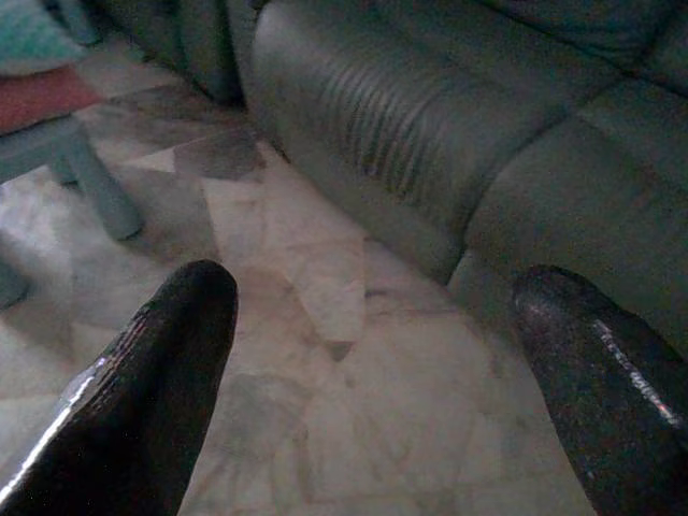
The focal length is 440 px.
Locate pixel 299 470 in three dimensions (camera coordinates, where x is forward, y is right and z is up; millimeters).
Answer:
(767, -84, -369)

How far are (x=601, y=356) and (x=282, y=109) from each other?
913 millimetres

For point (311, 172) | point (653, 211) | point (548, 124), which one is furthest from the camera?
point (311, 172)

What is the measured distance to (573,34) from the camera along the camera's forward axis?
91.7 centimetres

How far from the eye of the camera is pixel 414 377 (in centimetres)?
87.9

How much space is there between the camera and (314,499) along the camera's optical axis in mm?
743

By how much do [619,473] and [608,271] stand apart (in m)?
0.579

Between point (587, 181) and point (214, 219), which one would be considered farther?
point (214, 219)

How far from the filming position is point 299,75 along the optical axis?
79.9 centimetres

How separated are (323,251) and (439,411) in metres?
0.439

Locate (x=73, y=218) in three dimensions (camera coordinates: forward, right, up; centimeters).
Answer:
(106.3, -66.4, 9.8)

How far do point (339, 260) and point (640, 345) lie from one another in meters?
0.966

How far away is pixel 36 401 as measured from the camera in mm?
818

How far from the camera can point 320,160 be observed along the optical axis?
37.99 inches

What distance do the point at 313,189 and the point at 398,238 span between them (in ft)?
1.114

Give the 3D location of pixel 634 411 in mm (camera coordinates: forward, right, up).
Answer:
(63, 41, -22)

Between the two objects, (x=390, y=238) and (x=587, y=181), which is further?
(x=390, y=238)

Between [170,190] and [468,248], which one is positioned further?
[170,190]

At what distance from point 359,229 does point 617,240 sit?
0.625 m

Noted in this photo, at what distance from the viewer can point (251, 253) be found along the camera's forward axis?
103.1cm

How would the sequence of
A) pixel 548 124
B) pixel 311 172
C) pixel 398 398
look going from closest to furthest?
pixel 548 124 < pixel 398 398 < pixel 311 172

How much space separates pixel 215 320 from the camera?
0.085m

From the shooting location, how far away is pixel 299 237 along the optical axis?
42.05 inches
